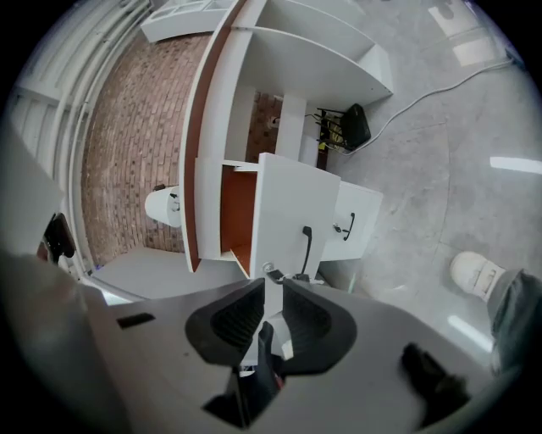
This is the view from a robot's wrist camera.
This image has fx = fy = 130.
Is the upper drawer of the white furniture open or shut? The upper drawer is open.
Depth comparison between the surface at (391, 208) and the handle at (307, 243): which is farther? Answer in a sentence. Of the surface at (391, 208) and the handle at (307, 243), the more distant from the viewpoint is the surface at (391, 208).
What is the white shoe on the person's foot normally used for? It is normally worn to protect and cushion the foot while walking.
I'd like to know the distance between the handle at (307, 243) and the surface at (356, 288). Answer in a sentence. Measured point to point, the handle at (307, 243) and the surface at (356, 288) are 58.3 centimeters apart.
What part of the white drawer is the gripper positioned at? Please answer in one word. Handle
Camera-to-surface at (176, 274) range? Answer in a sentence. Judging by eye, the surface at (176, 274) is 61.1 centimeters from the camera.
